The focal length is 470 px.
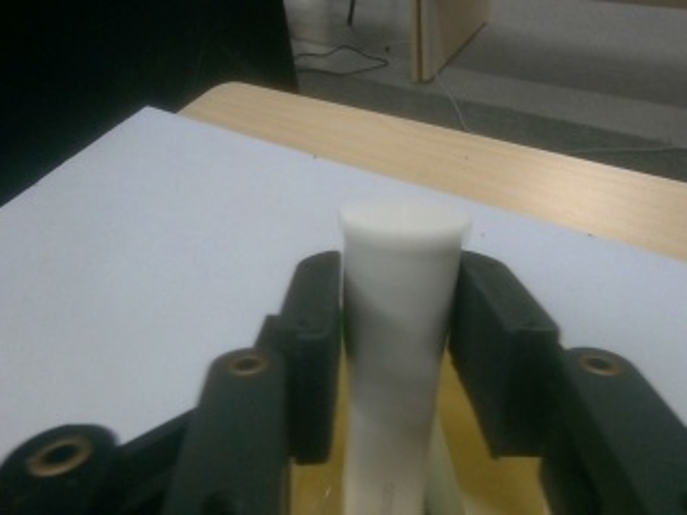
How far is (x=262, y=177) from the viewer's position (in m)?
0.352

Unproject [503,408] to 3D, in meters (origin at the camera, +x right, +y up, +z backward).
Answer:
(0.025, -0.023, -0.071)

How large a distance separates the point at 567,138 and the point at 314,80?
98.4cm

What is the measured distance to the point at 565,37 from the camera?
1.847m

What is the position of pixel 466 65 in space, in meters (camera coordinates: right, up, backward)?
(0.480, 0.746, -1.793)

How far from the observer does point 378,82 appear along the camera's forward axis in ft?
5.894

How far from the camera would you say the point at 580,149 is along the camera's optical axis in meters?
1.392

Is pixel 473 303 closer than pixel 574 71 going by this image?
Yes

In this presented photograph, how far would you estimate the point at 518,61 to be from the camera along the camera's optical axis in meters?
1.768

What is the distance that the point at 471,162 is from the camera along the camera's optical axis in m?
0.363

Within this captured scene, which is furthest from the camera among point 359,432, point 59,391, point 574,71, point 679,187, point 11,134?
point 574,71

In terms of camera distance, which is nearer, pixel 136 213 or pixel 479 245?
pixel 479 245

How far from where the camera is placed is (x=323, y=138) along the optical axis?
0.409 m

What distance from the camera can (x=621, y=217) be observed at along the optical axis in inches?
11.98

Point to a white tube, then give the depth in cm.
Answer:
[400, 312], 7.9 cm

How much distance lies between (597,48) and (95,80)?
5.761 ft

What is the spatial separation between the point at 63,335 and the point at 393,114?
1512 mm

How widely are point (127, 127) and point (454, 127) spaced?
129.0 centimetres
